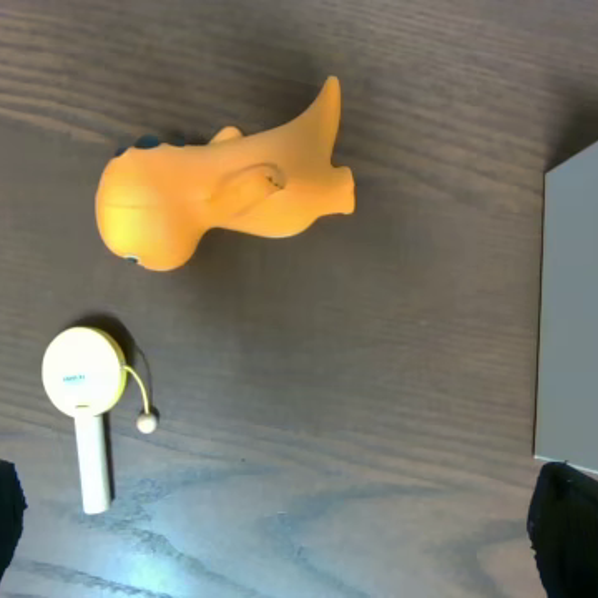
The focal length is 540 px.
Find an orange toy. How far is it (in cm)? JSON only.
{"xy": [258, 183], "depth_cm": 26.1}
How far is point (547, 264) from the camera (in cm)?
34.3
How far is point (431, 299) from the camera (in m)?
0.340
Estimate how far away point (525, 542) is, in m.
0.325
